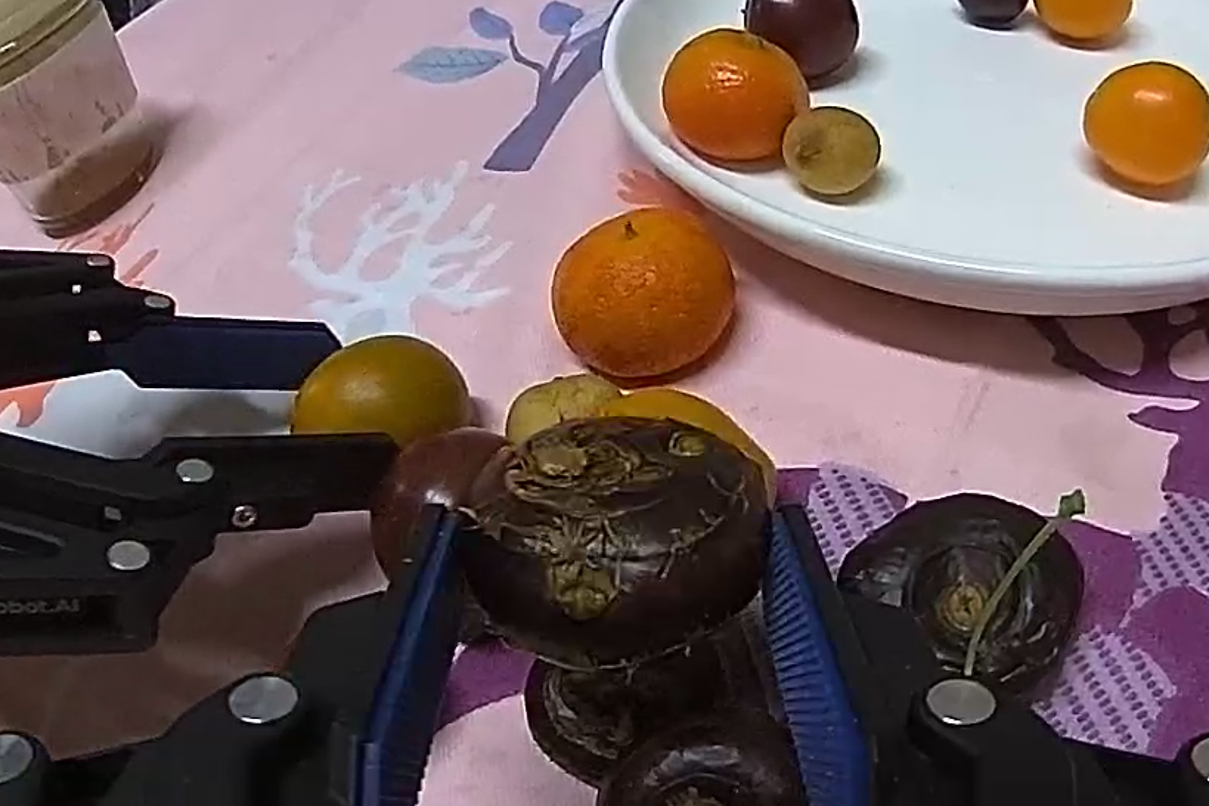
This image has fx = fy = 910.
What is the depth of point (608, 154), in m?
0.291
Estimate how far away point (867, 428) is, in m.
0.199
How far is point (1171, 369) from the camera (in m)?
0.192
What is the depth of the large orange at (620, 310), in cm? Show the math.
Real size ≈ 4.4 cm
Opposite edges: (561, 340), (728, 257)
Size in the image = √((728 - 561)² + (340 - 257)²) = 186 px
Depth = focal length × real size / size in the image = 910 × 4.4 / 186 = 21.5 cm
